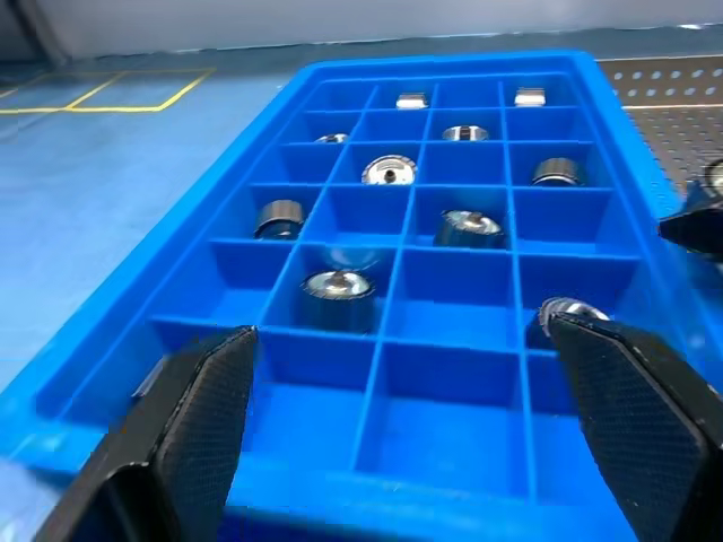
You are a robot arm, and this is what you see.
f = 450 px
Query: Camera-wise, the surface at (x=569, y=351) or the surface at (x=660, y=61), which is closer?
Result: The surface at (x=569, y=351)
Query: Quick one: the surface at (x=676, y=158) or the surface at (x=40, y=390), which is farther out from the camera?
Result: The surface at (x=676, y=158)
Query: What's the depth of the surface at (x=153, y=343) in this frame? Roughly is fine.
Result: 8 inches
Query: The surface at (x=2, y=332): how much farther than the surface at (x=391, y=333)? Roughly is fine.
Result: 3 inches
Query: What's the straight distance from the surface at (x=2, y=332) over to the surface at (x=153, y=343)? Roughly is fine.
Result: 6 inches
